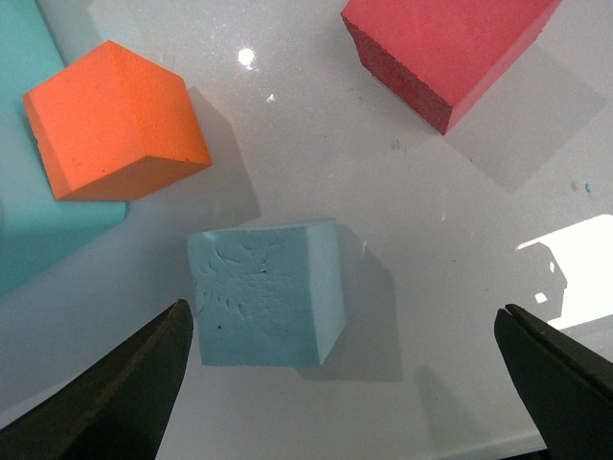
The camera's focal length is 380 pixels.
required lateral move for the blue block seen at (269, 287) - left
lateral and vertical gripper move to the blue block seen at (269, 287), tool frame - left: 0.9 inches, down: 1.2 inches
